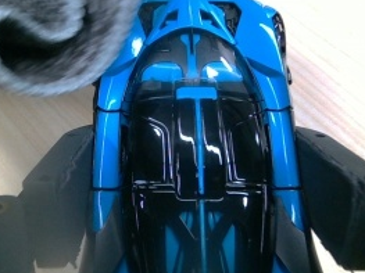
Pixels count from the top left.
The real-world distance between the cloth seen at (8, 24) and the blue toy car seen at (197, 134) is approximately 7.4 centimetres.
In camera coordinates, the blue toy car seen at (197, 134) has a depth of 7.8 centimetres.
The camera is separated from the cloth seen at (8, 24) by 9.6 centimetres.
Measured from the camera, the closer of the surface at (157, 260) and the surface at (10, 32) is the surface at (157, 260).
